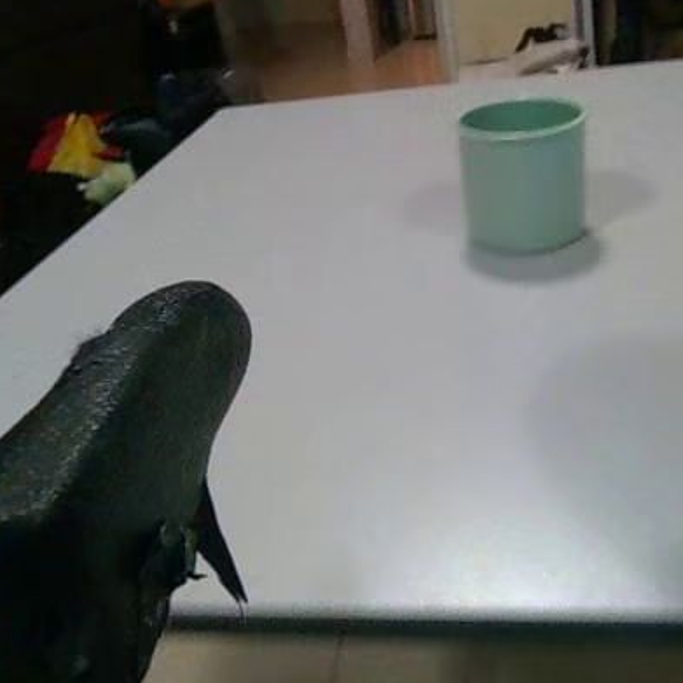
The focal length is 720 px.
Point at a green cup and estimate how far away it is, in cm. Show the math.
Location: (521, 145)
Edges: (463, 175), (582, 175)
Apparent size = 582 - 463 = 119 px
Real size ≈ 7.0 cm
Depth = focal length × real size / apparent size = 720 × 7.0 / 119 = 42.4 cm
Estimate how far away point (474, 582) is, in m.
0.24
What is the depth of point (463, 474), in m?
0.28
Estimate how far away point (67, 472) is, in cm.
6.0
